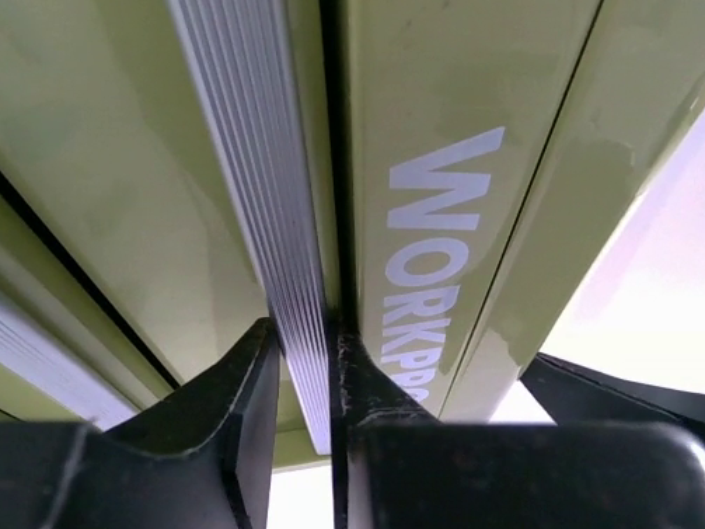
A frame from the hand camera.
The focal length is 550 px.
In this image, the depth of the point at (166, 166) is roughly 88 mm.
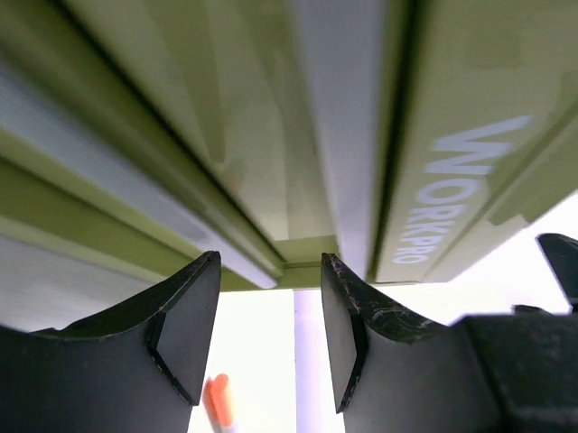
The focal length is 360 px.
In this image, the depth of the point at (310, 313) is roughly 801 mm.
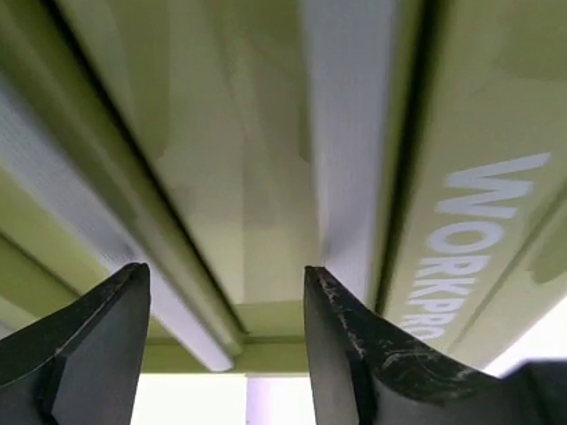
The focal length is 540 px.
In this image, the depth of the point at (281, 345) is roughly 275 mm.
